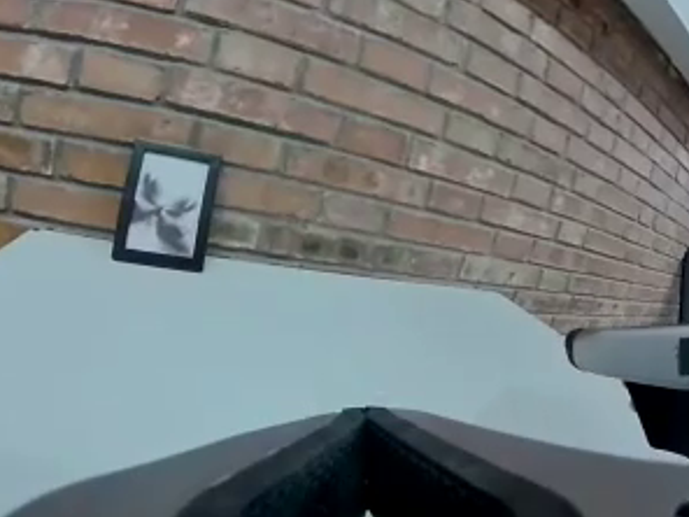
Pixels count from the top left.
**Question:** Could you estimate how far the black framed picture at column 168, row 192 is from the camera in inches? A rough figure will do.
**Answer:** 16 inches

